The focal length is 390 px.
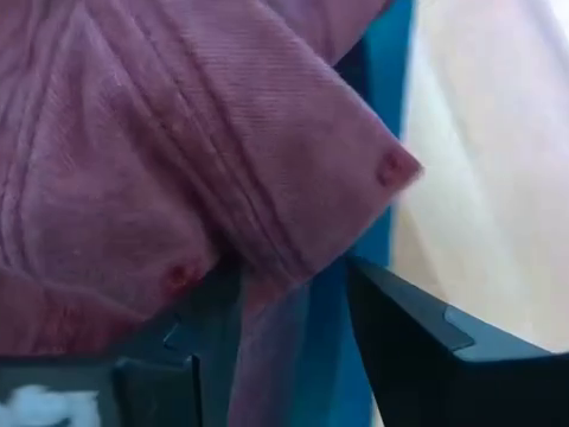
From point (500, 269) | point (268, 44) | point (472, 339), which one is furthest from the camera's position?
point (500, 269)

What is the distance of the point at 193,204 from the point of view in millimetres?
97

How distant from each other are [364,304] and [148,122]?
2.59 inches

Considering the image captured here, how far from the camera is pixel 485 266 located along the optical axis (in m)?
0.168

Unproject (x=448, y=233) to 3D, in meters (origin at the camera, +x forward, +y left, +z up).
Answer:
(0.173, -0.072, -0.009)

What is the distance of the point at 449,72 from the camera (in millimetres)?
185

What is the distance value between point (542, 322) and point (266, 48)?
0.156m

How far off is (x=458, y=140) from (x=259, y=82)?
4.87 inches

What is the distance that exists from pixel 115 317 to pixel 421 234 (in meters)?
0.130

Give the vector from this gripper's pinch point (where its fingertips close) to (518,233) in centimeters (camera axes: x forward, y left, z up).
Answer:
(5.9, -9.5, 1.0)

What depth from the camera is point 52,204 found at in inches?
3.61

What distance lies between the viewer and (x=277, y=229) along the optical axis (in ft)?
0.322

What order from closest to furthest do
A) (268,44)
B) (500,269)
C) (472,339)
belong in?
(472,339) < (268,44) < (500,269)

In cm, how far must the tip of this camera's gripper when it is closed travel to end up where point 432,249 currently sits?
8.7

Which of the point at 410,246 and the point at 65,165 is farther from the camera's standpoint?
the point at 410,246

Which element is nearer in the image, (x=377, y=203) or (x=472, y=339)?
(x=472, y=339)

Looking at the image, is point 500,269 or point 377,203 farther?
point 500,269

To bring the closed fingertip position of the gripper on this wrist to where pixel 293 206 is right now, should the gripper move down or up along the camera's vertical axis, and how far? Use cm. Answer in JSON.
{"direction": "up", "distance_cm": 2.0}

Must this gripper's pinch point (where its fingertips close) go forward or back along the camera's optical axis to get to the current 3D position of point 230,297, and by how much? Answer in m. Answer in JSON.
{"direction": "back", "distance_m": 0.026}

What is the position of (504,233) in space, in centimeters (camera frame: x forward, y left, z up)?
(17.0, -9.4, -0.8)

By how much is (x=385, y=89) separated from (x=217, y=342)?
10.7cm

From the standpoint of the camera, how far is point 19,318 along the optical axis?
0.104 metres

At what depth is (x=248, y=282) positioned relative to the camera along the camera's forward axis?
0.346ft

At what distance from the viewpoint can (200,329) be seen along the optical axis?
0.066 m

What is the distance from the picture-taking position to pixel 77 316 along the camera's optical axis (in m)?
0.104

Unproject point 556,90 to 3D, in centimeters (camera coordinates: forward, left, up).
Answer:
(17.7, -12.1, 5.5)
